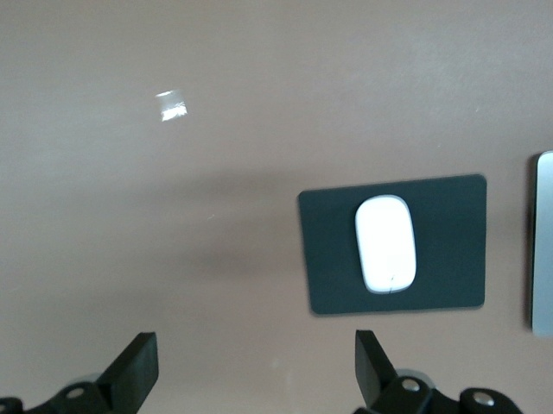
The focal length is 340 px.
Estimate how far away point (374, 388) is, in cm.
11.8
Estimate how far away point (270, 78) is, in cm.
35.6
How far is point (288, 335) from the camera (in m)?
0.431
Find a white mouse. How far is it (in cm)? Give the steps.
Pixel: (383, 217)
Edges: (379, 195), (393, 292)
Apparent size = sqrt((393 - 379)**2 + (292 - 195)**2) = 98 px
Physical size ~ 11.5 cm
Depth = focal length * physical size / apparent size = 340 * 11.5 / 98 = 39.9 cm
